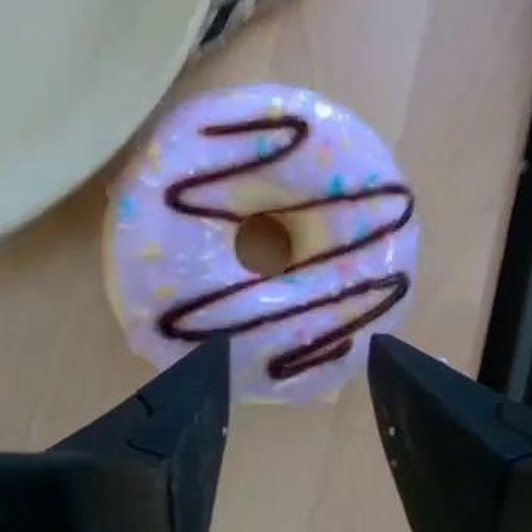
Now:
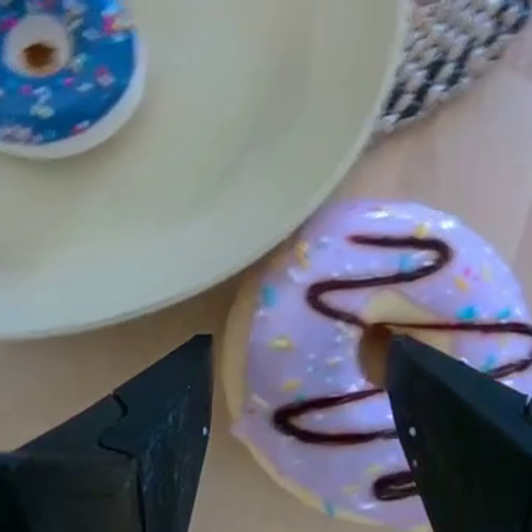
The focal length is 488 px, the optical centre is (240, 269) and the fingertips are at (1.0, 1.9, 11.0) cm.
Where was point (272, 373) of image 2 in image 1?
[146, 281]
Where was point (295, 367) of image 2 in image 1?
[167, 271]
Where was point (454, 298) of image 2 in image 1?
[318, 172]
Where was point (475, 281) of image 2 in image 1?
[337, 151]
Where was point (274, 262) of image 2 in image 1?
[126, 171]
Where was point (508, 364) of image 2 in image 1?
[382, 226]
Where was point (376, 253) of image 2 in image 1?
[232, 141]
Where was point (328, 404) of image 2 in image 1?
[209, 301]
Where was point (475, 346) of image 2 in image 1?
[347, 215]
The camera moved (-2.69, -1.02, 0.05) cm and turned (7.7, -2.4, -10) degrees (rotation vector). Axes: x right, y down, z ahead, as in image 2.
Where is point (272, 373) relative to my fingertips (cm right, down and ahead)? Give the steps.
Same point in image 1: (146, 281)
Lens distortion: small
With the camera's turn undone = (146, 281) rotated by (-7.7, 2.4, 10) degrees = (160, 332)
Parallax in x = 160 − 272 = -112 px
Pixels from centre = 160 − 240 = -80 px
Depth = (focal length × move right − pixels from centre × move ahead) / parallax = (488 × (-2.69) − (-80) × 0.05) / (-112) = (-1312.72 − (-4)) / (-112) = -1308.72 / (-112) = 11.7 cm
Right of the camera = (x − centre x) × depth / focal length = (272 − 240) × 11.7 / 488 = 0.8 cm
Down from the camera = (y − centre y) × depth / focal length = (373 − 269) × 11.7 / 488 = 2.5 cm
Offset = (right, down, depth) − fingertips = (0.8, 2.5, 11.7) − (1.0, 1.9, 11.0) = (-0.2, 0.6, 0.7) cm
Between the fingers? yes
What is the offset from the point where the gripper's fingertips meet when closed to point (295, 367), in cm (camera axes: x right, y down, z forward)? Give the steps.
Same point in image 1: (167, 271)
Lens distortion: small
With the camera's turn undone = (167, 271) rotated by (-7.7, 2.4, 10) degrees = (182, 325)
Parallax in x = 182 − 295 = -113 px
Pixels from centre = 182 − 240 = -58 px
Depth = (focal length × move right − pixels from centre × move ahead) / parallax = (488 × (-2.69) − (-58) × 0.05) / (-113) = (-1312.72 − (-2.9)) / (-113) = -1309.82 / (-113) = 11.6 cm
Right of the camera = (x − centre x) × depth / focal length = (295 − 240) × 11.6 / 488 = 1.3 cm
Down from the camera = (y − centre y) × depth / focal length = (367 − 269) × 11.6 / 488 = 2.3 cm
Offset = (right, down, depth) − fingertips = (1.3, 2.3, 11.6) − (1.0, 1.9, 11.0) = (0.3, 0.4, 0.6) cm
Between the fingers? yes
